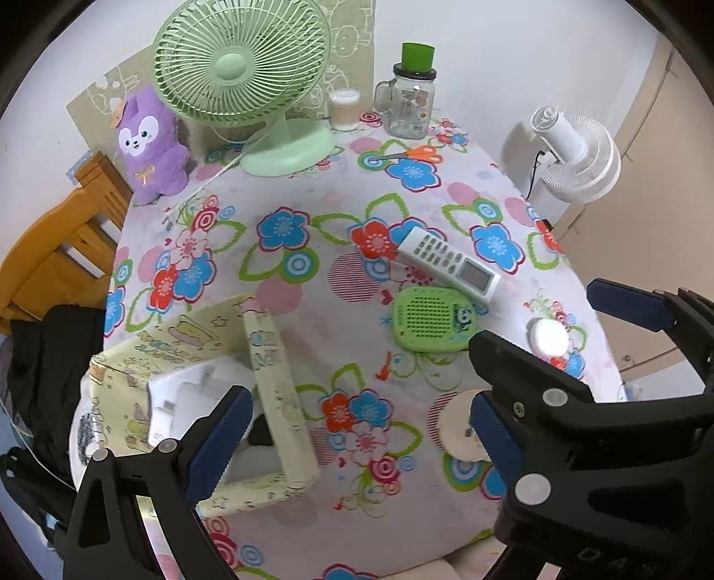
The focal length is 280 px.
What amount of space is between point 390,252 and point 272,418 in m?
0.235

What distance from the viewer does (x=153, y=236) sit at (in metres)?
0.347

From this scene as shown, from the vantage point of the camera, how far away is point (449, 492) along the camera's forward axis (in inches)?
8.63

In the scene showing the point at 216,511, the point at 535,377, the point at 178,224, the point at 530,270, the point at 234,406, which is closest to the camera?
the point at 535,377

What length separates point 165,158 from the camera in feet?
1.056

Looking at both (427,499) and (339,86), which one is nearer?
(427,499)

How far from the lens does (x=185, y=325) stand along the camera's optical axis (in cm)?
19.2

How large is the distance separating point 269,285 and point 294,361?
0.097 meters

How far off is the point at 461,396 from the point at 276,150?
0.445 metres

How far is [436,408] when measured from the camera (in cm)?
25.4

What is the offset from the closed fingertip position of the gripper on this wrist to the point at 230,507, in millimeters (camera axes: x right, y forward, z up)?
(-86, 2, -96)

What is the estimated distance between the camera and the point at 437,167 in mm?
394

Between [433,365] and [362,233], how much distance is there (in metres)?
0.182

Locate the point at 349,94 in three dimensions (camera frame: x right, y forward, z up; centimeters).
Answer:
(-1.9, 37.8, 39.0)

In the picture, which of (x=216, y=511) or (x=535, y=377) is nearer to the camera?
(x=535, y=377)

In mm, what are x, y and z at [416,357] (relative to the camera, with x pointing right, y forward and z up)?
(58, 275, -47)

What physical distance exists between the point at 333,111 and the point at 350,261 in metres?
0.320

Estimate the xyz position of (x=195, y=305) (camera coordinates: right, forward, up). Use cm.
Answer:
(-20.5, 29.9, 0.7)

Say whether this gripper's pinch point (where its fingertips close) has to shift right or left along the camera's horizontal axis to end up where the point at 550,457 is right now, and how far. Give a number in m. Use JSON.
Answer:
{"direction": "right", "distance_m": 0.040}

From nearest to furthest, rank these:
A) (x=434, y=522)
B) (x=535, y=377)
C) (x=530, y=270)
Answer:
1. (x=535, y=377)
2. (x=434, y=522)
3. (x=530, y=270)

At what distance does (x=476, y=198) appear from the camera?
0.367m

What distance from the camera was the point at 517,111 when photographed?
20.84 inches

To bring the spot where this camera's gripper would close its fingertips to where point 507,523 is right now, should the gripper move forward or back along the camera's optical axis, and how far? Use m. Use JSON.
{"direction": "back", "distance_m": 0.095}

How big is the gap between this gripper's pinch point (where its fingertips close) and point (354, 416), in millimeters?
139

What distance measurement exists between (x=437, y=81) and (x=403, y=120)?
213 mm

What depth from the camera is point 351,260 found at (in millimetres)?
321

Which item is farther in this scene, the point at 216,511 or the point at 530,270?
the point at 530,270
